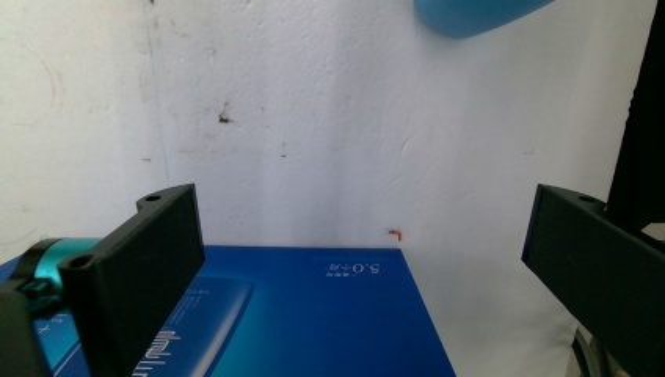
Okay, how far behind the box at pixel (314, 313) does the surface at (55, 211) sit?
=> The surface at (55, 211) is 0.061 m farther back.
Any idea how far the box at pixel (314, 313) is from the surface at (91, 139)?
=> Best guess: 0.178 m.
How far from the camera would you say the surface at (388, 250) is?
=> The surface at (388, 250) sits about 0.235 m away.
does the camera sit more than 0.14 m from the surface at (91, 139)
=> Yes.
